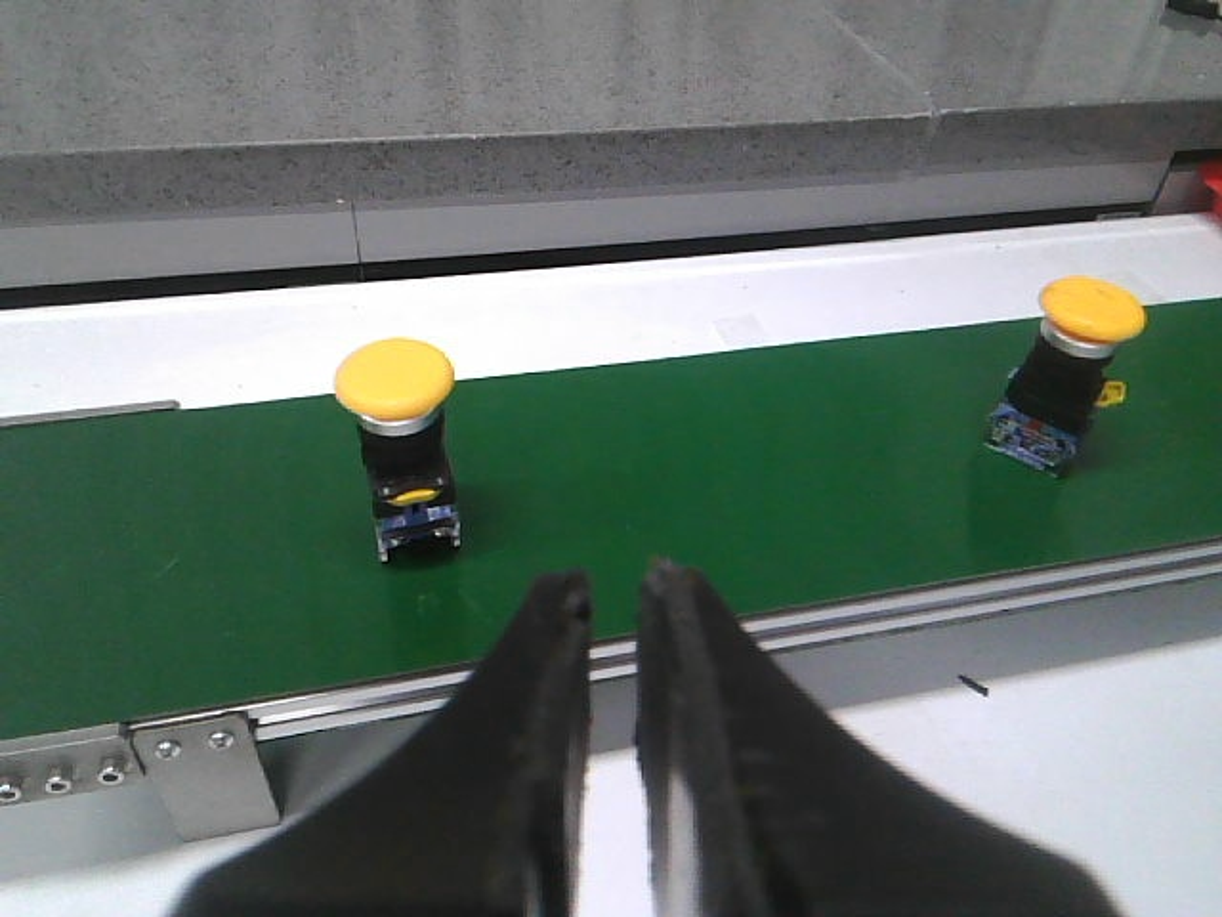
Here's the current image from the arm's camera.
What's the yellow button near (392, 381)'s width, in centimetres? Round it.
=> 4 centimetres
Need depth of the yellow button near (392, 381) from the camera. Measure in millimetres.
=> 300 millimetres
